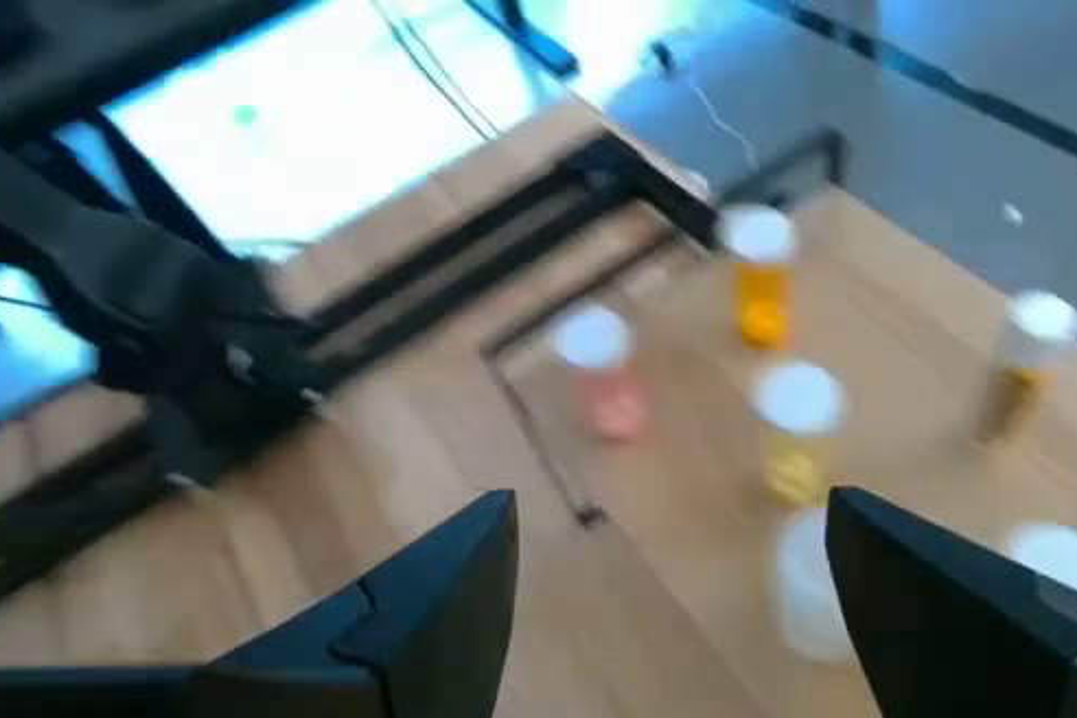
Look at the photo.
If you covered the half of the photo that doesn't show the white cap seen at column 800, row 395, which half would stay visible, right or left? right
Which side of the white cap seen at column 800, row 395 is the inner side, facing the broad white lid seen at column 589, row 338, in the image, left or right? left
